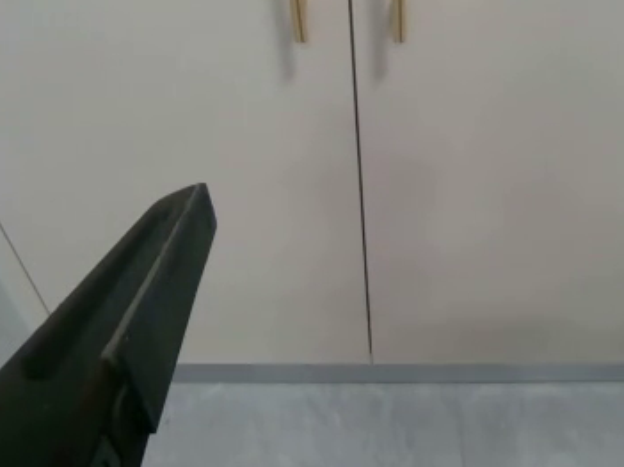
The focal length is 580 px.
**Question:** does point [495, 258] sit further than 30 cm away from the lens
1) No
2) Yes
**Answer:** 2) Yes

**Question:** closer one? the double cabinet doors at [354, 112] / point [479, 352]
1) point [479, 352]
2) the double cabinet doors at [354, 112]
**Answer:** 2) the double cabinet doors at [354, 112]

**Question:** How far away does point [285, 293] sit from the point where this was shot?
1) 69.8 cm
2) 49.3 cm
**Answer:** 1) 69.8 cm

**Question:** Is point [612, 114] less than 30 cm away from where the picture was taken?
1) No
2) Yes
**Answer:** 1) No

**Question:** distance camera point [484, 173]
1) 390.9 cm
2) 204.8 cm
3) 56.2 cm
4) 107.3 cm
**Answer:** 3) 56.2 cm

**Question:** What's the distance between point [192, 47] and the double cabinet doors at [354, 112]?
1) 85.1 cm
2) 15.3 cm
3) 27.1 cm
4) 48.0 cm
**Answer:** 2) 15.3 cm

